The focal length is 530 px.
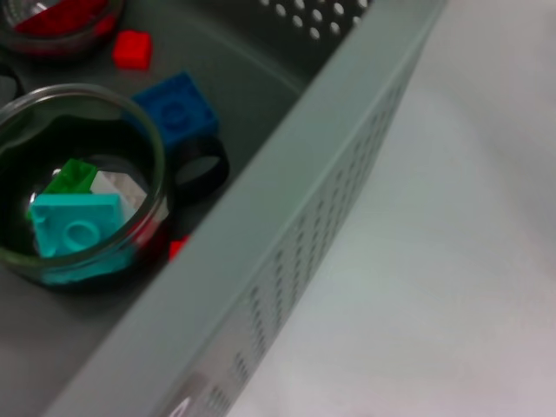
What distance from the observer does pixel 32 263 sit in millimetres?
177

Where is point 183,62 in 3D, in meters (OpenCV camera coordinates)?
(-0.045, -0.077, 0.271)

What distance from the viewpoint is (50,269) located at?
178 mm

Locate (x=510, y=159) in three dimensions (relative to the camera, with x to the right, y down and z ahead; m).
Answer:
(0.115, -0.025, 0.258)

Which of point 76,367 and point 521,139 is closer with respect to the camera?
point 76,367

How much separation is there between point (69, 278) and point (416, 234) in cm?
14.8

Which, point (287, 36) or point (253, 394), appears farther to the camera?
point (287, 36)

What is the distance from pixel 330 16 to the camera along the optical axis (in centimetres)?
22.5

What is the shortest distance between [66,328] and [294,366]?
0.314ft

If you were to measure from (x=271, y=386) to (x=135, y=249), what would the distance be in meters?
0.078

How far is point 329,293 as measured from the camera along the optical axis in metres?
0.231

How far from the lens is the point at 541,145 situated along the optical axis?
0.261m

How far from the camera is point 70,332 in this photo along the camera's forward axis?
0.728ft

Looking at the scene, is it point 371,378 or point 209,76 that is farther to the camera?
point 209,76

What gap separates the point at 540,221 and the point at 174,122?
173mm

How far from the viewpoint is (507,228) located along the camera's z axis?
243mm

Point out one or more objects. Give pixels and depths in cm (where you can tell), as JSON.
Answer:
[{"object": "blue brick", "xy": [178, 108], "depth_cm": 24.5}, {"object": "glass teacup", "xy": [79, 186]}, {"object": "storage bin", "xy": [287, 174]}]

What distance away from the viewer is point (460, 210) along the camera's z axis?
247 mm
